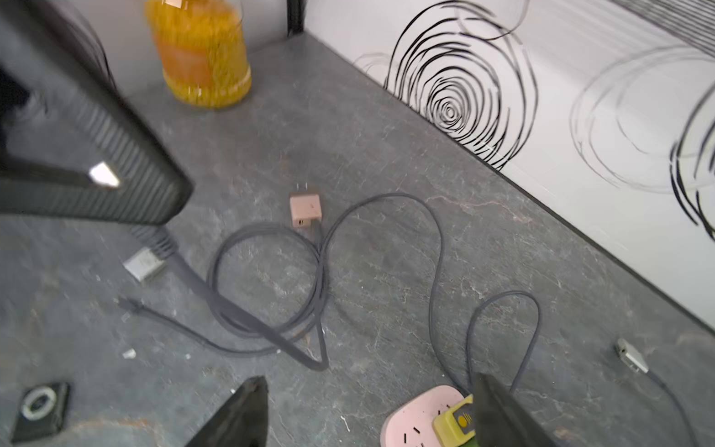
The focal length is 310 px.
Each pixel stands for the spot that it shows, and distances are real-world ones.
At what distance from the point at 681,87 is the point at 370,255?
1.481 feet

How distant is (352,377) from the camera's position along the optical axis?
35.0 cm

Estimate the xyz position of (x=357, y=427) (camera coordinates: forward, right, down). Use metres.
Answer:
(0.325, 0.000, 0.198)

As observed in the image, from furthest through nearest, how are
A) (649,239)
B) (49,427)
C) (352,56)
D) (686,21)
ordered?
(352,56), (649,239), (686,21), (49,427)

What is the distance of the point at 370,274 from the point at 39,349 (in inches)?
13.89

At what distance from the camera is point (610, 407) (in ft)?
1.214

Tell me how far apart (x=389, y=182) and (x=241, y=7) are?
47.7 centimetres

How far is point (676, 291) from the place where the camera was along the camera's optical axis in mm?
481

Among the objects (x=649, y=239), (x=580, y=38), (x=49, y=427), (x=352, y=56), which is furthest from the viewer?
(x=352, y=56)

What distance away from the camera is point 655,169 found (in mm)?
428

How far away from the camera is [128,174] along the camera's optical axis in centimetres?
9.7

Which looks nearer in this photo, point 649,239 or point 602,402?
point 602,402

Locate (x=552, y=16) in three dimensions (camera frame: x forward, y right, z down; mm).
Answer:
(424, 283, -280)

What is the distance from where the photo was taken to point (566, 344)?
405 mm

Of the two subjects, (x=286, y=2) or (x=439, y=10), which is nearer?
(x=439, y=10)

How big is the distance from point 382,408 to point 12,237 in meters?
0.466

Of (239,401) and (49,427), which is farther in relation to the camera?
(49,427)

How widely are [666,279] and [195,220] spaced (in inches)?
29.06

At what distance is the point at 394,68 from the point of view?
648 millimetres

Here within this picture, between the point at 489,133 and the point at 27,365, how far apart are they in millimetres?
696

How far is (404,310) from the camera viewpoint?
1.308ft

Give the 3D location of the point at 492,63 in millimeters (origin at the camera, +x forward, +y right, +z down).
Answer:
(514, 235, -258)

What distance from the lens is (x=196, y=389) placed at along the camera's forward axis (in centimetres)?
32.4
